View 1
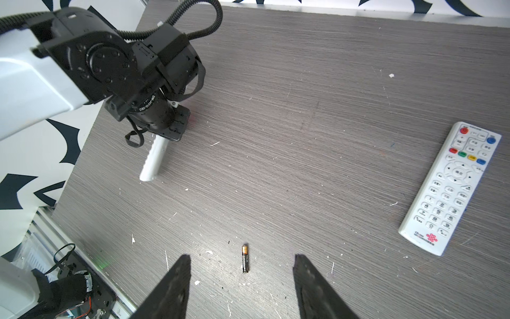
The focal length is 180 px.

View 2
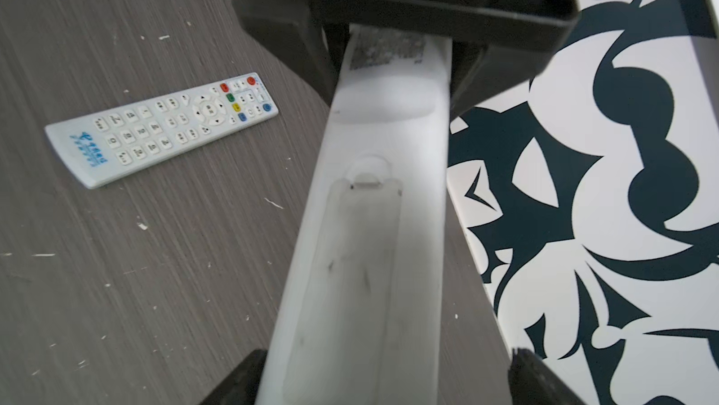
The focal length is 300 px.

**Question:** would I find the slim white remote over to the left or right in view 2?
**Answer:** left

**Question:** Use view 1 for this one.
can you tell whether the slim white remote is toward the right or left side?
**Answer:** right

